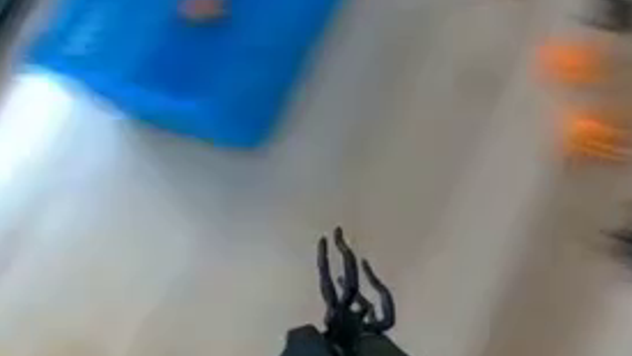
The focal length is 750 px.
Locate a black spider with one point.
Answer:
(352, 292)

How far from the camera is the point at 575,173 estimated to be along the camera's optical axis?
30.1 cm

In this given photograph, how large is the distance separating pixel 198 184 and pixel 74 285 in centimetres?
7.5

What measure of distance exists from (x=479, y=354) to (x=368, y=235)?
0.068 m

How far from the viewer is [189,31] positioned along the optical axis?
0.396 m

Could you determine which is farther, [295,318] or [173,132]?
[173,132]

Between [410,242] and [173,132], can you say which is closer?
[410,242]

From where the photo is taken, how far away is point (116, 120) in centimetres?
38.4

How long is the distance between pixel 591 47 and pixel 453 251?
0.108 meters

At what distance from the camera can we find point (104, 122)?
38.6 centimetres

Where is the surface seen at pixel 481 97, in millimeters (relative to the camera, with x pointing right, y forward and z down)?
(71, 330, -34)

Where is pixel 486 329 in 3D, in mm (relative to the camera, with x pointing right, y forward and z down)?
(64, 280, 57)

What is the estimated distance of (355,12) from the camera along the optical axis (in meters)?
0.373

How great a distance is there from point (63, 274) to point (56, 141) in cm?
8.0

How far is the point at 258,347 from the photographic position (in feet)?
0.988

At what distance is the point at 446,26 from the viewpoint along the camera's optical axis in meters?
0.353

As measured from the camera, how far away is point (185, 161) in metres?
0.359
